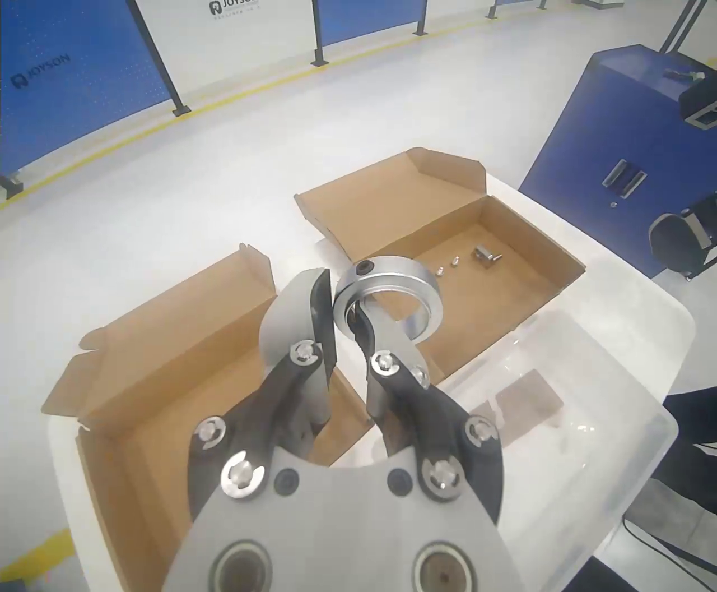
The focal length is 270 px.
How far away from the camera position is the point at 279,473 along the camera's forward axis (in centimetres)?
6.1

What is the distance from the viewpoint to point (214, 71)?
226.9cm

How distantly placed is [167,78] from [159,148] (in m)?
0.641

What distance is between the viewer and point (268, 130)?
2.102 m

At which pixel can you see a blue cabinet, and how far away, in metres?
[627,140], 0.787 metres

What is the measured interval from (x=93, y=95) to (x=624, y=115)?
3227 millimetres

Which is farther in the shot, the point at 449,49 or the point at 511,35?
the point at 511,35

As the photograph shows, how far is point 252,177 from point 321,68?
6.089 ft

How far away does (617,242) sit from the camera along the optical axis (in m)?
0.982

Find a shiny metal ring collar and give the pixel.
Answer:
[388,286]

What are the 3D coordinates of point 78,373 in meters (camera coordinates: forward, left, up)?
(0.397, 0.426, -0.122)

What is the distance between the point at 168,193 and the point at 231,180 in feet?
1.426

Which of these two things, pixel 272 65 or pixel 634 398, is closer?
pixel 634 398

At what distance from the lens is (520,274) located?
1.595ft

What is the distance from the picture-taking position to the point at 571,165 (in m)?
0.989

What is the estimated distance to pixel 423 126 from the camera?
2030 mm

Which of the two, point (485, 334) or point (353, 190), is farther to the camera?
point (353, 190)

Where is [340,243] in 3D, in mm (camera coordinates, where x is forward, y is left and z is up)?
(450, 12, 88)

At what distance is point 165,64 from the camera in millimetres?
2019
